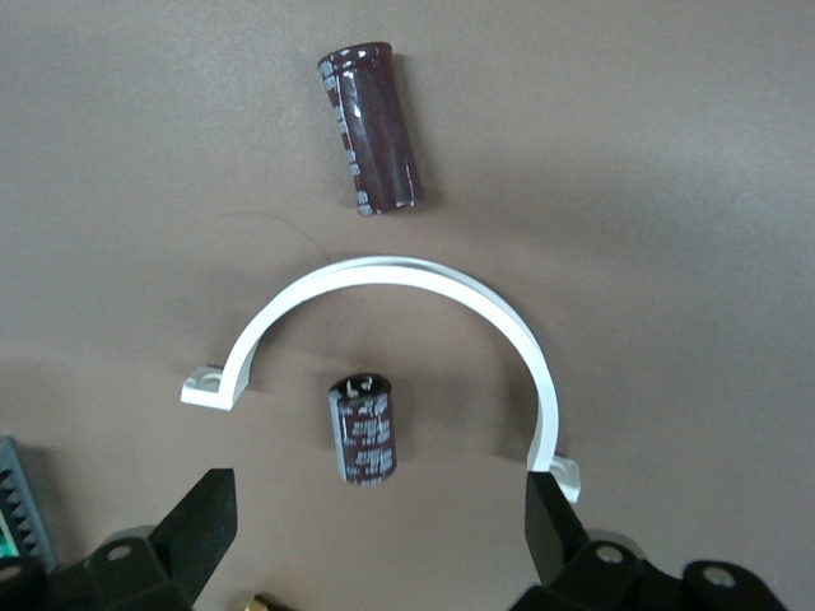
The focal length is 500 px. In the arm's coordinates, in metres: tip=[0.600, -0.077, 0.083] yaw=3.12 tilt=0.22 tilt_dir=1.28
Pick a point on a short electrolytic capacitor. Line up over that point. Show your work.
Short electrolytic capacitor: pixel (364, 429)
Where the gripper would land: (401, 381)
Offset right in the image ≈ -0.015 m
Offset up in the image ≈ -0.011 m
Image right, in the arm's axes = (cos(yaw), sin(yaw)) = (cos(3.12), sin(3.12)) = (-1.000, 0.022)
Image up, in the arm's axes = (-sin(yaw), cos(yaw)) = (-0.022, -1.000)
Move = offset right · image right + offset up · image up = -0.015 · (-1.000, 0.022) + (-0.011) · (-0.022, -1.000) = (0.015, 0.011) m
Target = tip + move = (0.600, -0.077) + (0.015, 0.011) = (0.615, -0.066) m
Distance to move = √(0.015² + 0.011²) = 0.019 m
Lined up to begin with (within 0.02 m)? 0.019 < 0.02, so yes
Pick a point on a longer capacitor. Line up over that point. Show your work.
Longer capacitor: pixel (369, 126)
Where the gripper would land: (401, 381)
Offset right in the image ≈ -0.007 m
Offset up in the image ≈ 0.120 m
Image right, in the arm's axes = (cos(yaw), sin(yaw)) = (cos(3.12), sin(3.12)) = (-1.000, 0.022)
Image up, in the arm's axes = (-sin(yaw), cos(yaw)) = (-0.022, -1.000)
Move = offset right · image right + offset up · image up = -0.007 · (-1.000, 0.022) + 0.120 · (-0.022, -1.000) = (0.004, -0.120) m
Target = tip + move = (0.600, -0.077) + (0.004, -0.120) = (0.604, -0.197) m
Distance to move = √(0.004² + (-0.120)²) = 0.120 m
Lined up to begin with (within 0.02 m)? 0.120 ≥ 0.02, so no
